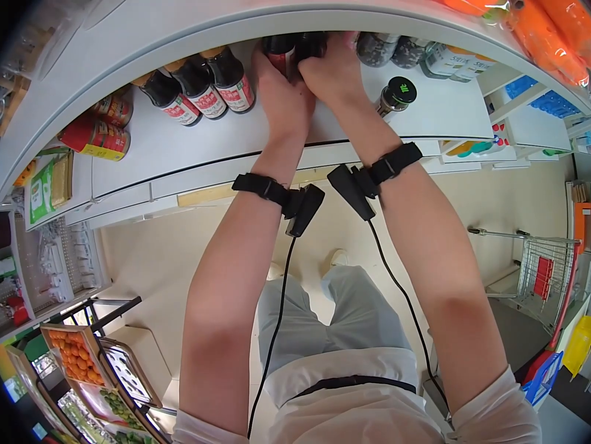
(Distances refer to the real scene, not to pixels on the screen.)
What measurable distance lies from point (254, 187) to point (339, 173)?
0.330ft

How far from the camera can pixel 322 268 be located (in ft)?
4.17

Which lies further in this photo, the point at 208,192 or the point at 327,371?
the point at 208,192

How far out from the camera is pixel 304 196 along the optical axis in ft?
0.94

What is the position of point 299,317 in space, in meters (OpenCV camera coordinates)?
(0.009, 0.277, 0.624)

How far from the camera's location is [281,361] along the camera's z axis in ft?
1.58

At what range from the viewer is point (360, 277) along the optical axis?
71.1cm

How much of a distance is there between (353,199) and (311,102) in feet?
0.45

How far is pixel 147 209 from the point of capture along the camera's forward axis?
79.7 cm

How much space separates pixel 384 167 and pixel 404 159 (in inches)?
0.94

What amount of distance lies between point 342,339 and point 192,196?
68.5 cm

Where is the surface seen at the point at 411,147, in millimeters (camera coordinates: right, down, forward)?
(126, -82, 216)

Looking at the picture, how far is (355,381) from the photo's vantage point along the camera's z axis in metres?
0.37

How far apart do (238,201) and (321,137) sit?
0.16 metres

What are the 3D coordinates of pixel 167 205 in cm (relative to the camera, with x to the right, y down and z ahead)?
(-48.7, -6.1, 76.8)

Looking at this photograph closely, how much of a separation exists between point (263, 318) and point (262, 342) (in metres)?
0.10

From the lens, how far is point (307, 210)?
0.953 feet

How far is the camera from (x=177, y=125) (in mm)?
335

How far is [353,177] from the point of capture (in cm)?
24.3
